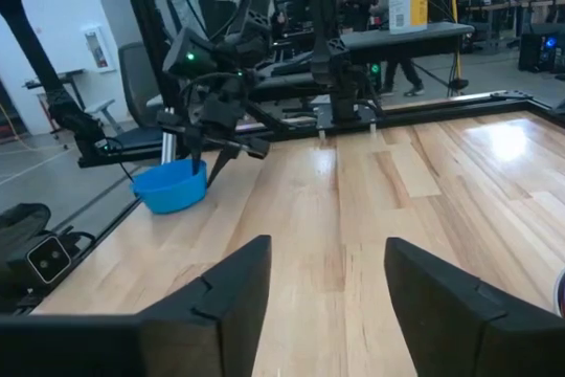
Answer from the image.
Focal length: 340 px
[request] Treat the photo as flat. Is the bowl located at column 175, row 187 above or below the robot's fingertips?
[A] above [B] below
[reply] A
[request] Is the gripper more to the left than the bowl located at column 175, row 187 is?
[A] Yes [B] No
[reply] B
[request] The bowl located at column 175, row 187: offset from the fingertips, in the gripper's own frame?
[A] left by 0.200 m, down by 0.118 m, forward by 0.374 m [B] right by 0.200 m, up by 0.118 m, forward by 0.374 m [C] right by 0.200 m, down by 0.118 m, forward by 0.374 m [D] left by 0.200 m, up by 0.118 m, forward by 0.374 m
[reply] A
